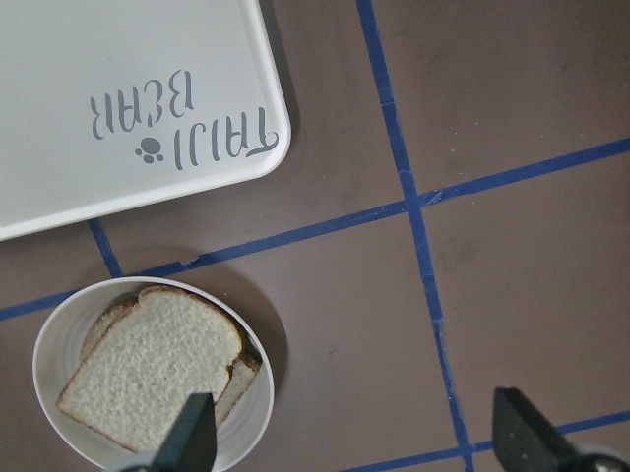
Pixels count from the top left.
Lateral shift needed to align the end effector with the bread at 169,346? (Unit: centimeters)
left 12.7
